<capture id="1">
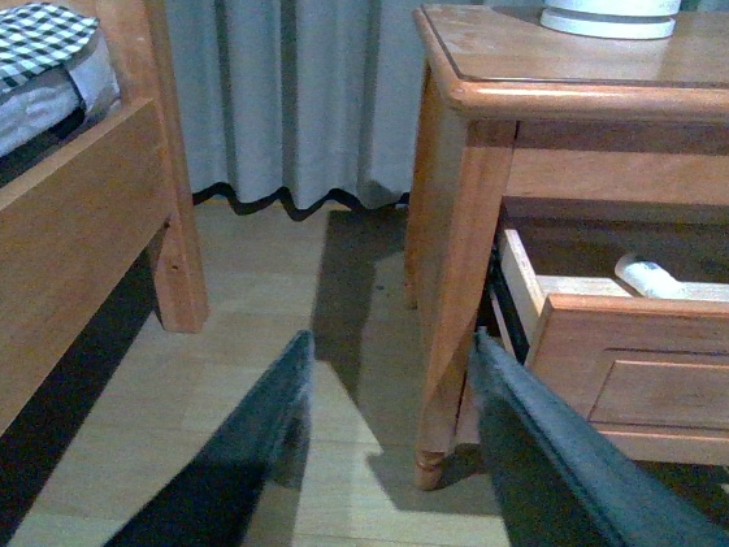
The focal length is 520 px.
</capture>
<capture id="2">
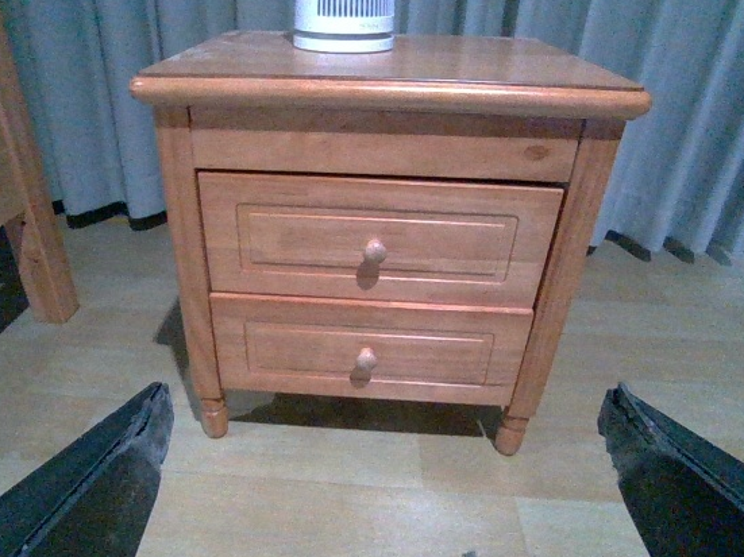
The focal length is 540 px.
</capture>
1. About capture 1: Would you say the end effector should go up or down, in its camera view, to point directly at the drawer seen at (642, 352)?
down
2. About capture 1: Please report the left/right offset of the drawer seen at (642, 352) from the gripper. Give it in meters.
0.175 to the right
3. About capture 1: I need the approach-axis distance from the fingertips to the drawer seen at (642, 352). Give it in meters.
0.162
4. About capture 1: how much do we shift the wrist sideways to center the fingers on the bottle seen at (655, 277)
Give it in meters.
0.235 to the right
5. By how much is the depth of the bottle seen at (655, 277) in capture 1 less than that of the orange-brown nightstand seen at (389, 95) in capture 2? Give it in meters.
0.067
